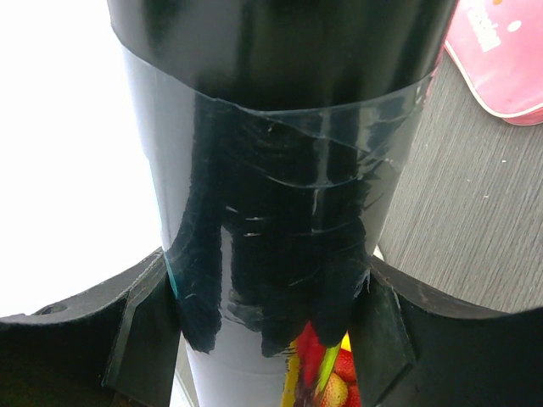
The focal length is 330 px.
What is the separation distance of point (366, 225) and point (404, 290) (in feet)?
0.068

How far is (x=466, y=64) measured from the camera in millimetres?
325

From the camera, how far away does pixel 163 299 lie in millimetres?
105

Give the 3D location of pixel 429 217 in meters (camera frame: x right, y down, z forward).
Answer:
(0.158, 0.012, 0.333)

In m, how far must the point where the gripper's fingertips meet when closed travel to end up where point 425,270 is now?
0.236

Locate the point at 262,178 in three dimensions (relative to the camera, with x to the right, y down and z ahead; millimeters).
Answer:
(-2, -5, 67)

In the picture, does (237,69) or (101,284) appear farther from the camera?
(101,284)

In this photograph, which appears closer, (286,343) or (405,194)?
(286,343)

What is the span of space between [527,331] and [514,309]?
0.912 feet

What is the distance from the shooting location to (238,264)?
8.1 cm

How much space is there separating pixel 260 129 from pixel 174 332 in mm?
88

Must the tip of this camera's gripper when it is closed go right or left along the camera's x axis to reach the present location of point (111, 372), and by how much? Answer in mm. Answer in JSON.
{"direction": "left", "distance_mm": 31}

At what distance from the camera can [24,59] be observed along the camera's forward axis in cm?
51.3

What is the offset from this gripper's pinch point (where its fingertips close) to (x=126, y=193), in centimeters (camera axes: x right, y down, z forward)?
(-28.3, -4.1, 50.3)

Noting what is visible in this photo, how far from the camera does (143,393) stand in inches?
3.51

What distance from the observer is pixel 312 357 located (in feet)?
0.352

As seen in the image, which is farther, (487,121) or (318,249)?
(487,121)

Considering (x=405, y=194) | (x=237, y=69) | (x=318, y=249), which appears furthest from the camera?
(x=405, y=194)

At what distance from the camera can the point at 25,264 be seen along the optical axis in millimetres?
594

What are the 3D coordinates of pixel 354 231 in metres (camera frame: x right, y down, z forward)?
(0.020, 0.006, 0.081)

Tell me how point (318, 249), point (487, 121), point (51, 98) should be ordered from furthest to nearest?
point (51, 98), point (487, 121), point (318, 249)

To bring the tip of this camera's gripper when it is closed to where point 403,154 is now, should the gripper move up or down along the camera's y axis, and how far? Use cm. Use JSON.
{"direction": "up", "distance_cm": 3.0}

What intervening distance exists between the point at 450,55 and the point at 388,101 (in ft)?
1.168

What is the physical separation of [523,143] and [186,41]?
328mm

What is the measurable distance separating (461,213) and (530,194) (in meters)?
0.055

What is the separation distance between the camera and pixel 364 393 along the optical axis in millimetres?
107

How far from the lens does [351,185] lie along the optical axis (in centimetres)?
7.1
